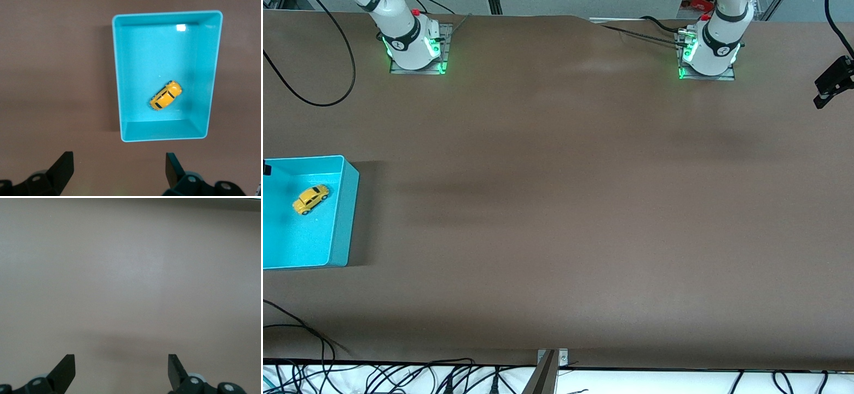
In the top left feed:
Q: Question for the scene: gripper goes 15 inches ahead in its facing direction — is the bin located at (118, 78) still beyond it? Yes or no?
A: No.
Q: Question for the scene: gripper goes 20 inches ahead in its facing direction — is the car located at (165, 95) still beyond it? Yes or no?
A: No.
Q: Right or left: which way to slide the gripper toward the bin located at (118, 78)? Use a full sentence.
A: Relative to the gripper, the bin located at (118, 78) is on the left.
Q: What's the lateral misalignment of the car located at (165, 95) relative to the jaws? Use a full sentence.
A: The lateral offset of the car located at (165, 95) from the gripper fingertips is 11.5 centimetres right.
